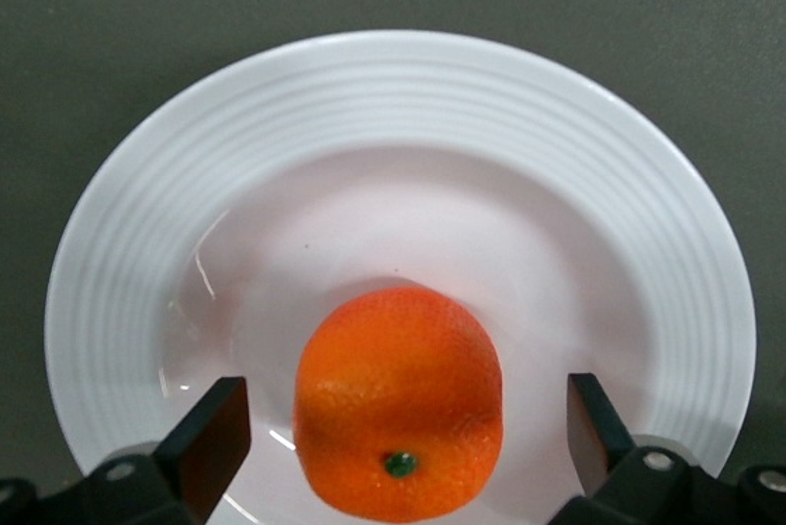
### how much do we shift the wrist sideways to center the fingers on the plate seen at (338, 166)
I need it in centimetres.
2.3 left

### What distance along the pointing axis separates the jaws from the plate in centimetres? Number only.
1.6

